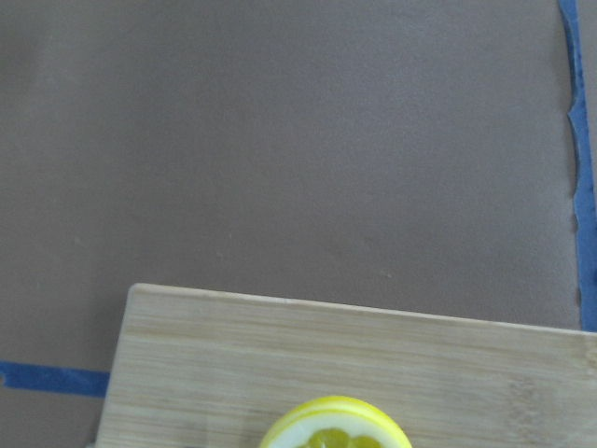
Point <103, 242> — depth in cm? Leave out the unit.
Answer:
19.9
Point <40, 287> — depth in cm? Leave out the unit.
Answer:
19.4
Point <508, 250> — depth in cm? Leave out the unit.
Answer:
19.5
Point <568, 191> — depth in cm? Leave out the unit.
Answer:
20.1
Point <52, 88> — depth in cm? Leave out the unit.
Answer:
22.0
Point <273, 244> — depth in cm? Leave out the unit.
Answer:
19.7
What's the depth of point <26, 55> in this frame in cm? Leave out the unit.
Answer:
22.6
